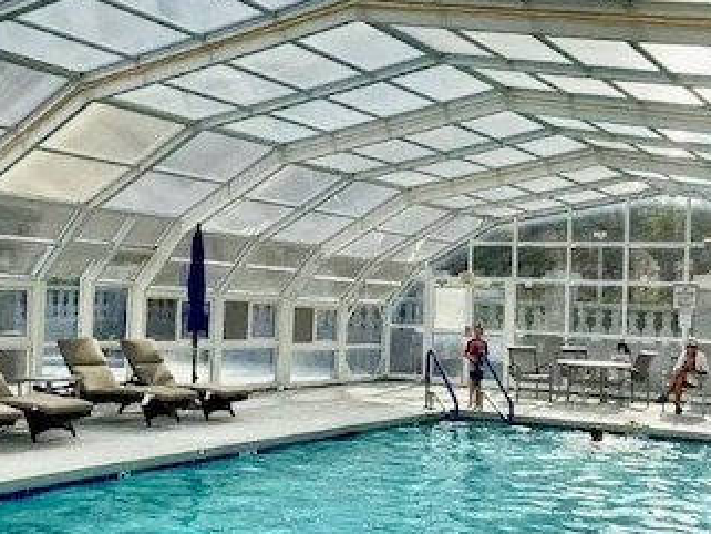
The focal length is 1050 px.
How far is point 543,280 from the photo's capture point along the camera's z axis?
22502 mm

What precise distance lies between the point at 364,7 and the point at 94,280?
23.4 ft

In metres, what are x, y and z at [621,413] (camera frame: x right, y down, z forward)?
(4.45, 2.45, 17.52)

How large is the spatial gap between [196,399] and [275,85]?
4.41 m

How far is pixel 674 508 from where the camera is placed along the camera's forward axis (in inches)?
408

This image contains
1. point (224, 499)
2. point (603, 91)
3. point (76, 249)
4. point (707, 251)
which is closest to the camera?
point (224, 499)

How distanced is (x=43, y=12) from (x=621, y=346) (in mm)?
13735

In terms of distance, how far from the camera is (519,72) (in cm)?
1238

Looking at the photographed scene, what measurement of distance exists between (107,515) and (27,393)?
4.94 metres

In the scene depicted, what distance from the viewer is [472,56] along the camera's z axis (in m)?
12.1

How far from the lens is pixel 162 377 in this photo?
1484cm

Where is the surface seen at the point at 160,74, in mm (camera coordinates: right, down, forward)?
(-2227, -2199, 12128)

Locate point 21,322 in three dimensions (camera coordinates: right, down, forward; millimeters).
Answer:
(-4699, 782, 14837)

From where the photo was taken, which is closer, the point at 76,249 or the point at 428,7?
the point at 428,7

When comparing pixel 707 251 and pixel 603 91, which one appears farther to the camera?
pixel 707 251

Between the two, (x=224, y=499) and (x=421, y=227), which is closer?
(x=224, y=499)

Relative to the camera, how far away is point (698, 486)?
1175cm

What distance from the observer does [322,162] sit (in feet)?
56.4

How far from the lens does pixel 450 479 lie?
11.7 metres

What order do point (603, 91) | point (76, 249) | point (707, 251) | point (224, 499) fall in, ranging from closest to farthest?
1. point (224, 499)
2. point (603, 91)
3. point (76, 249)
4. point (707, 251)

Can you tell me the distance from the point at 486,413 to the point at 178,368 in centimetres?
533

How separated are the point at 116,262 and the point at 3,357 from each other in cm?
243

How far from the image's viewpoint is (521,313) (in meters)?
22.7
